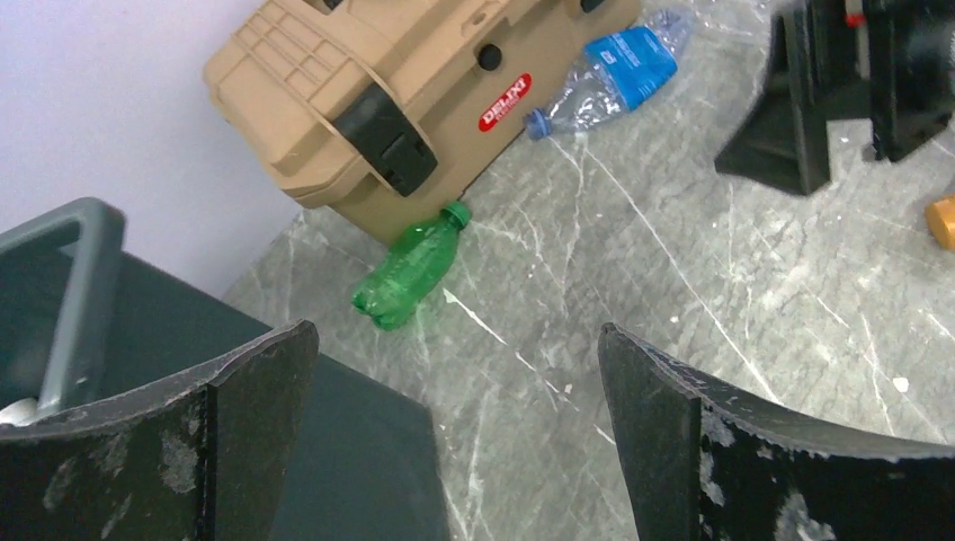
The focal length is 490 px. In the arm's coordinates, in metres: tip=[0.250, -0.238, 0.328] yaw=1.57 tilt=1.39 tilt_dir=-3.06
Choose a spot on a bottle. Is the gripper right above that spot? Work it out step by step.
Bottle: pixel (402, 281)
Going straight down, the gripper lands at: (605, 457)
Offset right in the picture ~ -0.181 m
Offset up in the picture ~ 0.173 m
Picture right, in the arm's axes = (cos(yaw), sin(yaw)) = (cos(1.57), sin(1.57)) = (0.001, 1.000)
Picture up, in the arm's axes = (-sin(yaw), cos(yaw)) = (-1.000, 0.001)
Move = offset right * picture right + offset up * picture up = -0.181 * (0.001, 1.000) + 0.173 * (-1.000, 0.001) = (-0.173, -0.181) m
New position = tip + move = (0.250, -0.238) + (-0.173, -0.181) = (0.077, -0.419) m
Distance to move = sqrt((-0.173)**2 + (-0.181)**2) = 0.250 m
Lined up (within 0.02 m)? 0.250 >= 0.02, so no
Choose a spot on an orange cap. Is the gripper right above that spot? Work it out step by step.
Orange cap: pixel (939, 211)
Going straight down, the gripper lands at: (605, 457)
Offset right in the picture ~ 0.264 m
Offset up in the picture ~ 0.154 m
Picture right, in the arm's axes = (cos(yaw), sin(yaw)) = (cos(1.57), sin(1.57)) = (0.001, 1.000)
Picture up, in the arm's axes = (-sin(yaw), cos(yaw)) = (-1.000, 0.001)
Move = offset right * picture right + offset up * picture up = 0.264 * (0.001, 1.000) + 0.154 * (-1.000, 0.001) = (-0.154, 0.264) m
New position = tip + move = (0.250, -0.238) + (-0.154, 0.264) = (0.096, 0.026) m
Distance to move = sqrt((-0.154)**2 + 0.264**2) = 0.306 m
Lined up (within 0.02 m)? 0.306 >= 0.02, so no
